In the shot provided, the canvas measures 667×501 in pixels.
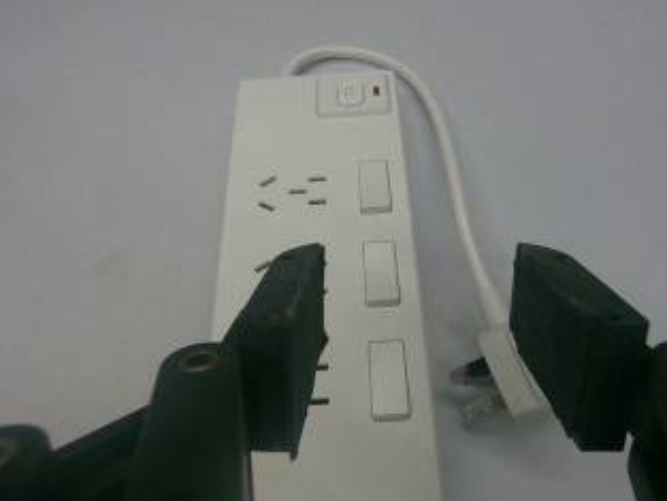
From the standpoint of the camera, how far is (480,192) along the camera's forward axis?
232 mm

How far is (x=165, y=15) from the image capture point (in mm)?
324

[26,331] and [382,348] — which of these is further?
[26,331]

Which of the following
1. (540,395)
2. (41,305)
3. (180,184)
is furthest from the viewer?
(180,184)

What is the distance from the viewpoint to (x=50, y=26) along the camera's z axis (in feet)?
1.09

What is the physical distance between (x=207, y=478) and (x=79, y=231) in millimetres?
230

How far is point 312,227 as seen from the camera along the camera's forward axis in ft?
0.68

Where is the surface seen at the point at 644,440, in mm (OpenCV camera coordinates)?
(47, 29, 65)

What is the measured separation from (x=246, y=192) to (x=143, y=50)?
0.16 m

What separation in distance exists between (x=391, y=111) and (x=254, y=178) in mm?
76

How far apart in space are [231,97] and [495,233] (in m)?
0.17

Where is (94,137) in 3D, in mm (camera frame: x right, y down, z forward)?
(-136, -65, 278)

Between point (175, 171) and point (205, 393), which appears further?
point (175, 171)

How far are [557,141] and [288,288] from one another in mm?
214

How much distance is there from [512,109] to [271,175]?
0.467 ft

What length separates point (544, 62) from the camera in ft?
0.88

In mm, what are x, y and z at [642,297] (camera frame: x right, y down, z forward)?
(141, 21, 198)

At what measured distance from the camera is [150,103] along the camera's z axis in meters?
0.29

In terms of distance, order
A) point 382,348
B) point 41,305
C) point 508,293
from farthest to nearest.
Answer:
point 41,305
point 508,293
point 382,348

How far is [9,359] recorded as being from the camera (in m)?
0.22

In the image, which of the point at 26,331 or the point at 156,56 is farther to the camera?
the point at 156,56

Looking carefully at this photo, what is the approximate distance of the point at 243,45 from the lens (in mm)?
301

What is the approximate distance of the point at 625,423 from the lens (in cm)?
7.0
